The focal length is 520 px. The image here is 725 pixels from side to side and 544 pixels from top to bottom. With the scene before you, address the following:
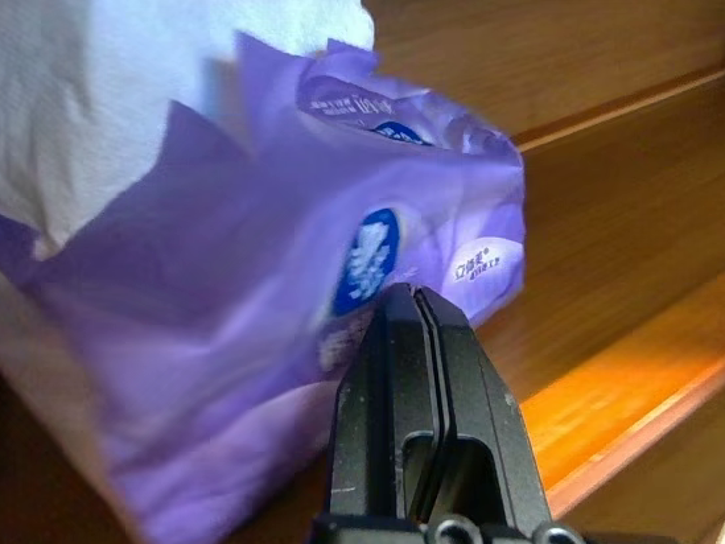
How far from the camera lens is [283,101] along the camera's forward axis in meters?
0.114

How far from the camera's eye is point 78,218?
4.57 inches

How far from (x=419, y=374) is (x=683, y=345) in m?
0.094

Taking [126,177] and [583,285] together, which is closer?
[126,177]

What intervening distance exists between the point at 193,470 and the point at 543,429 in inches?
2.87

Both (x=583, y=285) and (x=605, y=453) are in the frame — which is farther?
(x=583, y=285)

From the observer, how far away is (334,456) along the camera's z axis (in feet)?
0.232

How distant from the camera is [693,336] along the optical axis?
0.451 feet

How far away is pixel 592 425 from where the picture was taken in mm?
112

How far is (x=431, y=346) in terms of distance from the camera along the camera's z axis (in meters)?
0.087

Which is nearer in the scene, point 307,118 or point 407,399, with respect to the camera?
point 407,399

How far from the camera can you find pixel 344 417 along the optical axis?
75 mm

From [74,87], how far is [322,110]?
5.4 cm

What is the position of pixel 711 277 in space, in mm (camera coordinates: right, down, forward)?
(114, 2, 164)

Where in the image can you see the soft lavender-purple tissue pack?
(288,316)

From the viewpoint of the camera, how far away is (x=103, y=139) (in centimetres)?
11.5

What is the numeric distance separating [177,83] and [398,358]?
85 mm

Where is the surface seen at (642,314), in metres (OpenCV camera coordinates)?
(0.083, 0.013, 0.151)
